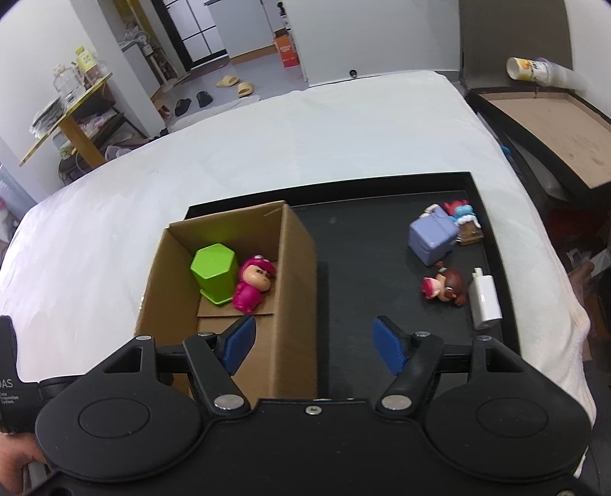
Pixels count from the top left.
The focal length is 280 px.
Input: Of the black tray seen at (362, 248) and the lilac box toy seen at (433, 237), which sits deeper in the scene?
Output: the black tray
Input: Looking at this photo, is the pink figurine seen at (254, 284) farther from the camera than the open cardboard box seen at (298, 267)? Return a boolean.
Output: true
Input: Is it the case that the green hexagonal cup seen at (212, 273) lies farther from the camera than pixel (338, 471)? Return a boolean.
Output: true
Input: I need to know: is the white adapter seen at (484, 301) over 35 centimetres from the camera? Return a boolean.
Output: false
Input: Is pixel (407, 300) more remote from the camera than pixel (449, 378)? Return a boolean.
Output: true
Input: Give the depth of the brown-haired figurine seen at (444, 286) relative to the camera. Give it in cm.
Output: 25.7 centimetres
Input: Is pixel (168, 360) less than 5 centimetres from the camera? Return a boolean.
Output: false
